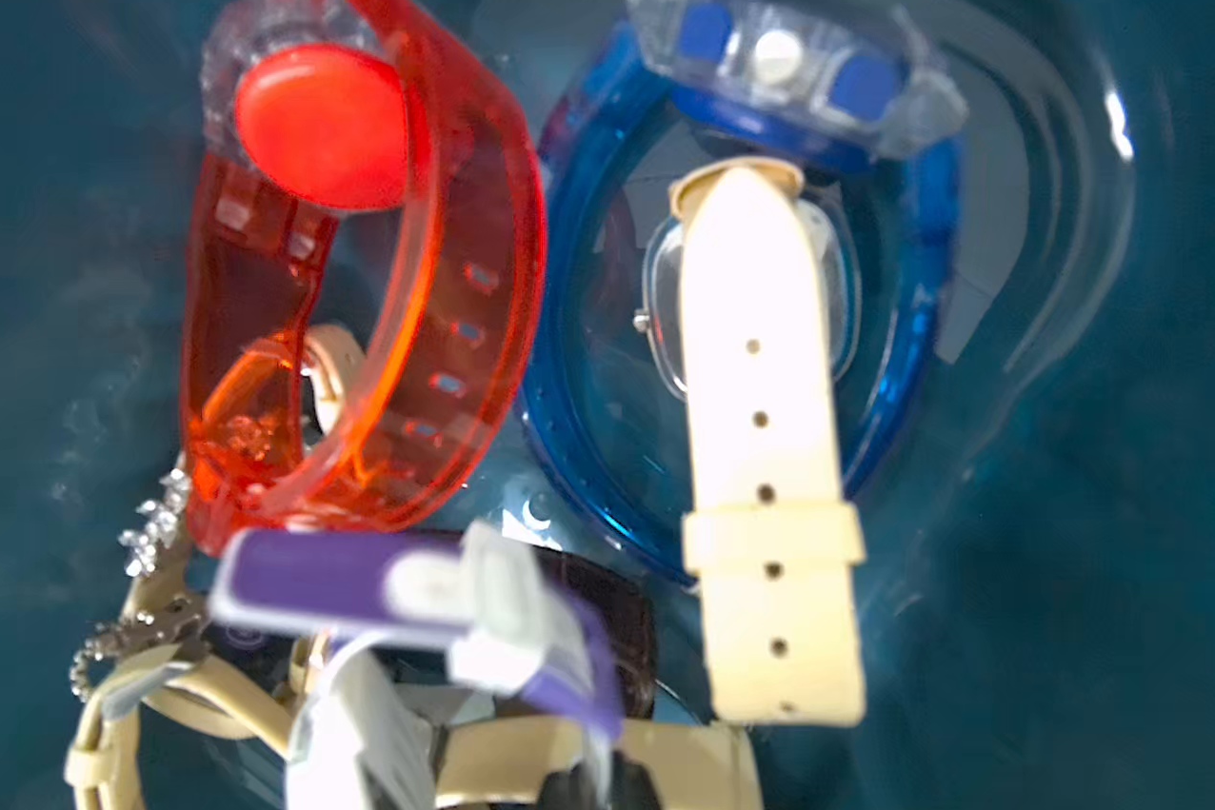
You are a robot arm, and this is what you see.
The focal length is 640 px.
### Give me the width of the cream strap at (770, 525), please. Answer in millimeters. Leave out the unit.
14

